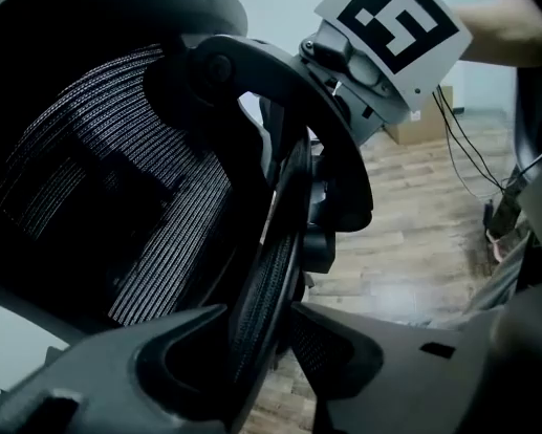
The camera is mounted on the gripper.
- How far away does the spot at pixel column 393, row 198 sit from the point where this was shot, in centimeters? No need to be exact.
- ~107 cm
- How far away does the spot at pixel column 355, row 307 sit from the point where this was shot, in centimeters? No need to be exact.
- ~76 cm
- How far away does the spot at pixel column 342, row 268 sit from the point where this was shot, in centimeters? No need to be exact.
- ~94 cm
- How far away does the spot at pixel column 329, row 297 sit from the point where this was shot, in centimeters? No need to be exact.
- ~87 cm
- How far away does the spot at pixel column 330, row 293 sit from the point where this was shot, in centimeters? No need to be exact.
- ~88 cm
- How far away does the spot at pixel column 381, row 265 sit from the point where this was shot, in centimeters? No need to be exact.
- ~83 cm
